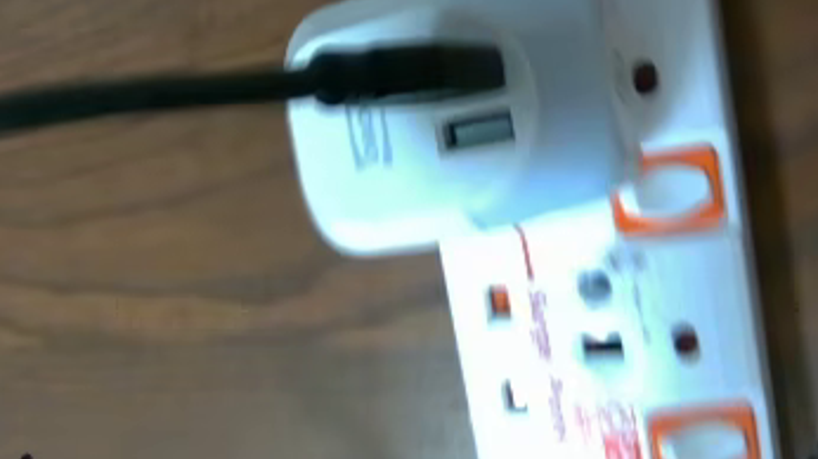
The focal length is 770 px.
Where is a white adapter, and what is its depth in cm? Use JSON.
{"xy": [424, 171], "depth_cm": 14.6}
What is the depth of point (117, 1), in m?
0.257
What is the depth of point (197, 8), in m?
0.242
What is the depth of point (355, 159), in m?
0.153
